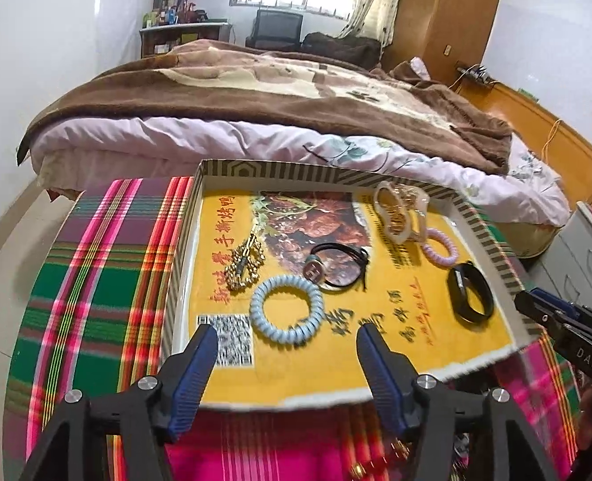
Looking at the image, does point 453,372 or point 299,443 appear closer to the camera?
point 299,443

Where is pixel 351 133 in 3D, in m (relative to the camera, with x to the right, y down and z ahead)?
(0.134, -0.259, 0.611)

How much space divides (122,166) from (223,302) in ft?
1.596

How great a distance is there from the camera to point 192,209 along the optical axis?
0.724ft

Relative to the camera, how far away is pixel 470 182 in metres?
0.629

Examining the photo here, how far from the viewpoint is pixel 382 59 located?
212.6 centimetres

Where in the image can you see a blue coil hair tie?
(286, 308)

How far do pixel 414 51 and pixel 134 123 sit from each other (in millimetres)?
2116

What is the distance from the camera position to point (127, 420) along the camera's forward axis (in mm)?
51

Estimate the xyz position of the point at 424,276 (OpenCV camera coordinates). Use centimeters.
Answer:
(12.5, 3.3, 24.2)

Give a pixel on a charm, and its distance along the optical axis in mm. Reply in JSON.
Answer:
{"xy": [336, 268], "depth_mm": 228}

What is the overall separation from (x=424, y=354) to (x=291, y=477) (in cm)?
13.4

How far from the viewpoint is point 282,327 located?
0.182m

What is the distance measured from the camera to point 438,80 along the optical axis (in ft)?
5.287

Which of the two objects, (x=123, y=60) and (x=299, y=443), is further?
(x=123, y=60)

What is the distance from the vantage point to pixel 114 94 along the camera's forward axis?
0.494 m

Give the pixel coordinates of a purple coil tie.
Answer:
(441,248)

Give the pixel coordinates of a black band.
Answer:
(469,292)

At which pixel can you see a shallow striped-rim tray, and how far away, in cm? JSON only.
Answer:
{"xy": [274, 168], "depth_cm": 28.2}

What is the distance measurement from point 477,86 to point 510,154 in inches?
39.16

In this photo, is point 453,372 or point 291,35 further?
point 291,35

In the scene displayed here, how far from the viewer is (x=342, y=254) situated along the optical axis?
9.50 inches
